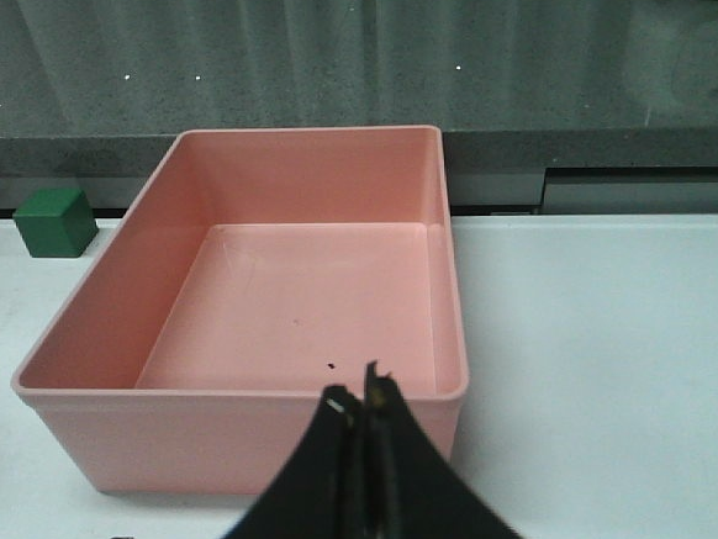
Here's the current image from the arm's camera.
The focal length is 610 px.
<question>how far away is the spot at [83, 49] from the camera in this shot
I need it in centimeters. Just the number.</question>
<answer>77.5</answer>
<question>how far away is the spot at [17, 487] from the camera in this shot
I need it in centimeters. Just the number.</question>
<answer>38.5</answer>
<question>how far away is the spot at [162, 452] from the camera in this shot
I need it in centimeters. Just the number.</question>
<answer>34.5</answer>
<question>how far away is the spot at [380, 79] from the camera in this shot
I need it in centimeters. Just the number.</question>
<answer>66.1</answer>
<question>how far away is the spot at [700, 267] from the camera in this shot
I need it in centimeters. Just the number.</question>
<answer>53.2</answer>
